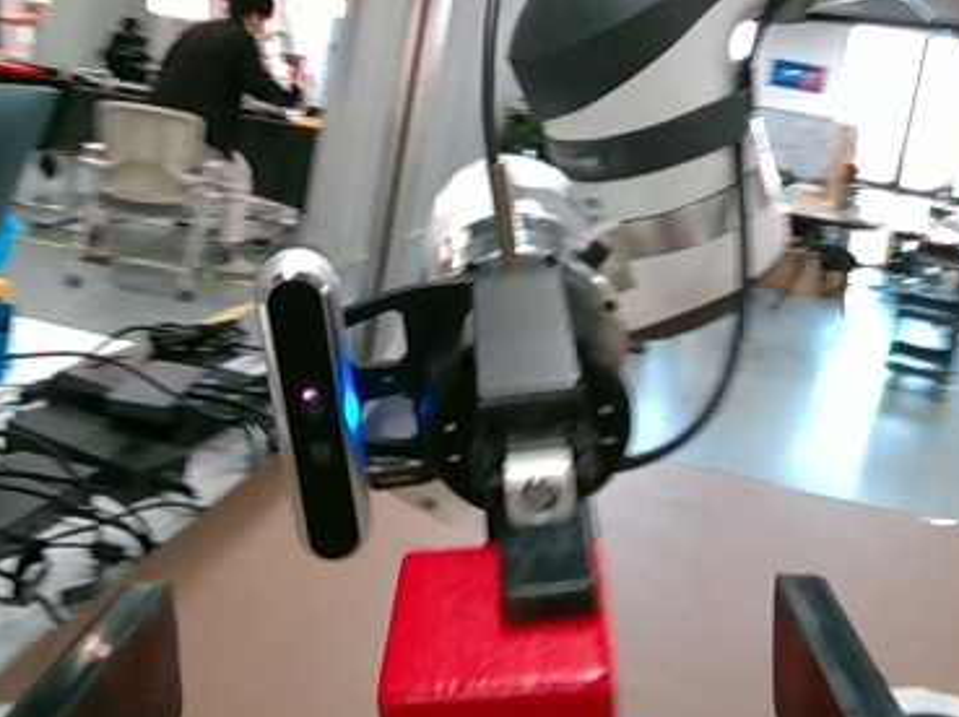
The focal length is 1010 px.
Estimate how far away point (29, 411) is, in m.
1.109
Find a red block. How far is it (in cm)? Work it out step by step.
Location: (497, 713)
Opposite edges: (380, 687), (612, 687)
Size in the image = 612 - 380 = 232 px
True size ~ 6.0 cm
Distance = focal length * true size / size in the image = 1010 * 6.0 / 232 = 26.1 cm
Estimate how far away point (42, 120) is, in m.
1.137
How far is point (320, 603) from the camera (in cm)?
86.9
